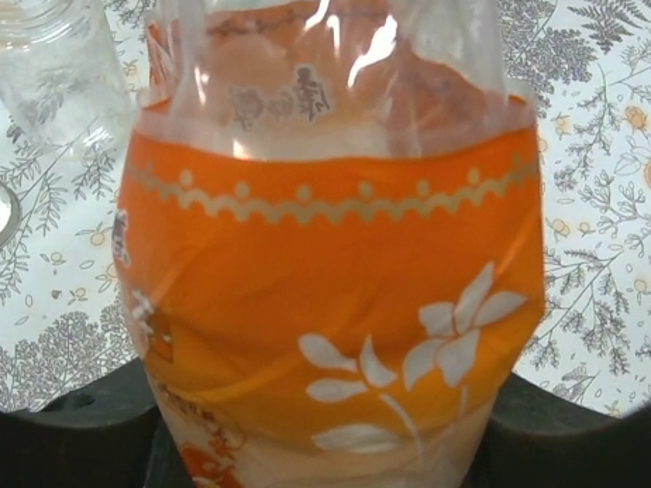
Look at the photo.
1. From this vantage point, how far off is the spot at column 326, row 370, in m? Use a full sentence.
The photo places the spot at column 326, row 370 at a depth of 0.062 m.
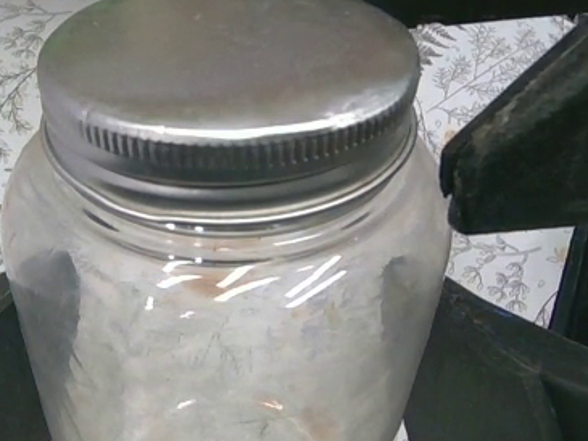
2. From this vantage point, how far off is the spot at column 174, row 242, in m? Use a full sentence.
The photo places the spot at column 174, row 242 at a depth of 0.074 m.
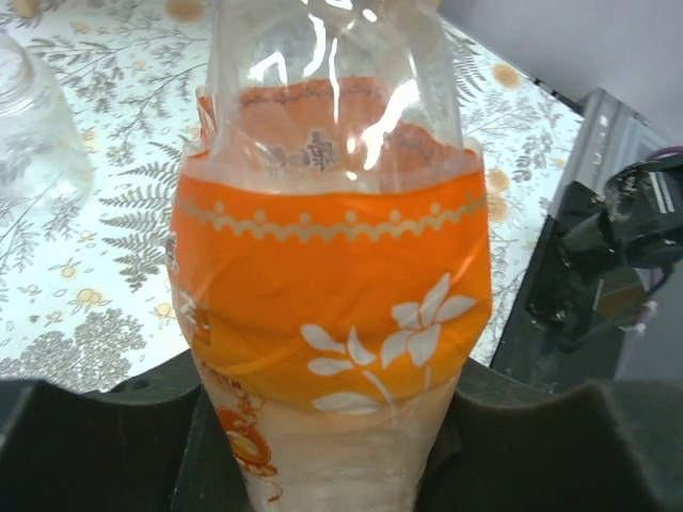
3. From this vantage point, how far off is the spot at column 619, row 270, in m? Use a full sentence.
The photo places the spot at column 619, row 270 at a depth of 0.471 m.
